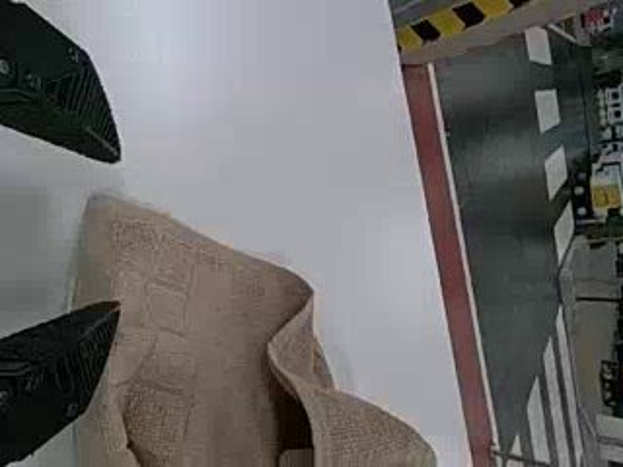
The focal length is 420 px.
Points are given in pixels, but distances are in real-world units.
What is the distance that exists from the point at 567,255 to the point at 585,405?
2218 mm

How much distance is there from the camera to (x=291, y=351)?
0.272m

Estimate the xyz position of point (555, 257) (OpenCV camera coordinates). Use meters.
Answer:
(3.359, 0.337, 6.134)

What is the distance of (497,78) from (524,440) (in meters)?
3.456

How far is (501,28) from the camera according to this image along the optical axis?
2196mm

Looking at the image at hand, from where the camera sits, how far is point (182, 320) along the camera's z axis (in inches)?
9.78

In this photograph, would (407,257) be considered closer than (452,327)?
Yes

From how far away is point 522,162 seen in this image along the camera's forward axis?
495.3 centimetres

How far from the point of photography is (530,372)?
14.532 ft

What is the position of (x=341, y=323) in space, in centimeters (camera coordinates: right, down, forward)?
(2.6, 8.1, 38.3)

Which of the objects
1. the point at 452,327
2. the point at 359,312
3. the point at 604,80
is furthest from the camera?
the point at 604,80

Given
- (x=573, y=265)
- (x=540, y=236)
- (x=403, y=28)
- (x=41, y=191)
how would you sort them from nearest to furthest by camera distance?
(x=41, y=191), (x=403, y=28), (x=540, y=236), (x=573, y=265)

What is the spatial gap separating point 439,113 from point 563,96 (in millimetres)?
6706

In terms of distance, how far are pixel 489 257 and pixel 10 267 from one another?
148.79 inches

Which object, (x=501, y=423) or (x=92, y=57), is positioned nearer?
(x=92, y=57)

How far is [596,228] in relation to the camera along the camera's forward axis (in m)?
7.743

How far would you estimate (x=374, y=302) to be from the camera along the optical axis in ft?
1.404

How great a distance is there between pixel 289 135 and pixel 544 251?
19.504 ft

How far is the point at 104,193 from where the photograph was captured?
0.231m

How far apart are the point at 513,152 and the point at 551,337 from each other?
2405mm

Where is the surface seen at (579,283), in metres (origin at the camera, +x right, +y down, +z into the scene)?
(4.036, 0.754, 6.750)

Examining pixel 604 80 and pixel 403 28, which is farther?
pixel 604 80

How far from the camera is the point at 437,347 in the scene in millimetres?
532
